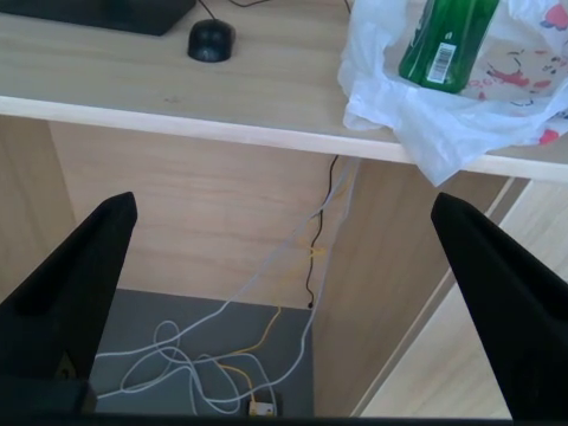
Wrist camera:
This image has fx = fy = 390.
Q1. Guess how far point (12, 317) is from the lens. I need it in cm. No need to be exact. Tell me briefly.
A1. 7 cm.

Q2. Is point (471, 381) less than 110 cm away from where the picture was taken?
A2. Yes

Q3. Give me the range from the camera to point (146, 259). I need it in cm. No need to be exact. Answer in a sentence.
A3. Point (146, 259) sits about 110 cm away.

Q4. Report the depth value at point (176, 159). I need it in cm. No need to be exact. Tell me briefly.
A4. 87 cm from the camera.

Q5. Give me the depth of point (337, 386). I need it in cm. No need to be exact. Tell me briefly.
A5. Around 86 cm.

Q6. Distance of point (451, 389) from the lens (cm)? No need to be exact. Tell me briefly.
A6. Depth: 64 cm.

Q7. If you measured straight from point (176, 159) to point (451, 389) with a ruler, what would you get (cm)? No need to be exact. Answer in a sentence.
A7. They're about 70 cm apart.

